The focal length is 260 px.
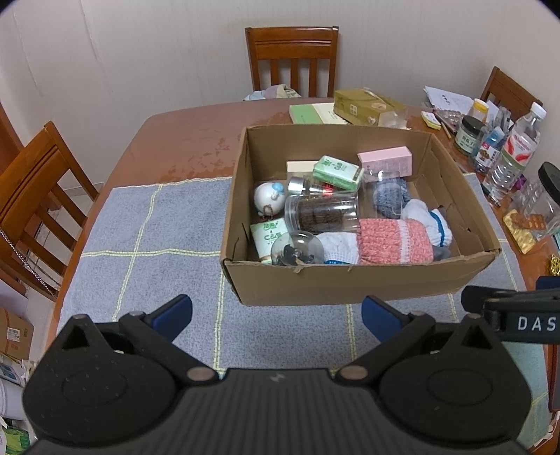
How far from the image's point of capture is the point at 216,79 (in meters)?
1.05

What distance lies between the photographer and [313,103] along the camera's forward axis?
55.9 cm

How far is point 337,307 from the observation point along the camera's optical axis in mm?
298

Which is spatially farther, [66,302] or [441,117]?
[441,117]

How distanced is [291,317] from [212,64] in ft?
3.80

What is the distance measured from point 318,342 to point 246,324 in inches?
3.37

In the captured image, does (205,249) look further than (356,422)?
Yes

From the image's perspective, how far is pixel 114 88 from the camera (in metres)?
0.99

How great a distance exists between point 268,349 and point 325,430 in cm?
25.2

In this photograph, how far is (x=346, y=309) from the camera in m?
0.29

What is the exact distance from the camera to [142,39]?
815 mm

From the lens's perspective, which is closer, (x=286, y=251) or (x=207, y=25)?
(x=286, y=251)

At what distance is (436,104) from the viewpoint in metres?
0.86

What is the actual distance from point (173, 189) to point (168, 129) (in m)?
0.25

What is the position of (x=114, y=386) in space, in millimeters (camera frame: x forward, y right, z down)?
(44, -38, 35)

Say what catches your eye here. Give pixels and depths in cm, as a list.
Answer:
- pink carton (385, 159): 34.8 cm
- open cardboard box (357, 284): 23.8 cm
- green carton (338, 172): 33.4 cm
- gold packet (368, 105): 43.2 cm
- pink knitted roll (394, 242): 26.2 cm
- white figurine (268, 201): 34.4 cm

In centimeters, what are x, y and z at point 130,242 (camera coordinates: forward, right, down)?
(36.4, -23.1, 1.1)

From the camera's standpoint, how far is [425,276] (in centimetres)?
22.9
